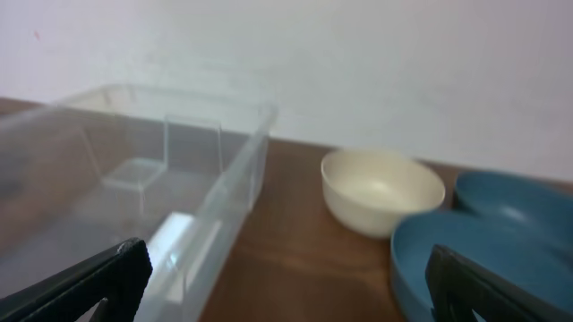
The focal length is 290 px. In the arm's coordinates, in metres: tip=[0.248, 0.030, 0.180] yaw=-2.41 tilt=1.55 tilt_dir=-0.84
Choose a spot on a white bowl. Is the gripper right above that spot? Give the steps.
White bowl: pixel (382, 188)
Where the gripper would land: below the image
Error right in the image: about 0.164 m
Error up in the image: about 0.340 m
Image right, in the arm's axes = (cos(yaw), sin(yaw)) = (cos(-2.41), sin(-2.41)) = (-0.744, -0.668)
Image up, in the arm's axes = (-sin(yaw), cos(yaw)) = (0.668, -0.744)
Move = error right * image right + error up * image up = 0.164 * (-0.744, -0.668) + 0.340 * (0.668, -0.744) = (0.105, -0.363) m
Target = tip + move = (0.248, 0.030) + (0.105, -0.363) = (0.353, -0.333) m
Distance to move = sqrt(0.105^2 + (-0.363)^2) = 0.378 m
Lined up (within 0.02 m)? 0.378 >= 0.02, so no
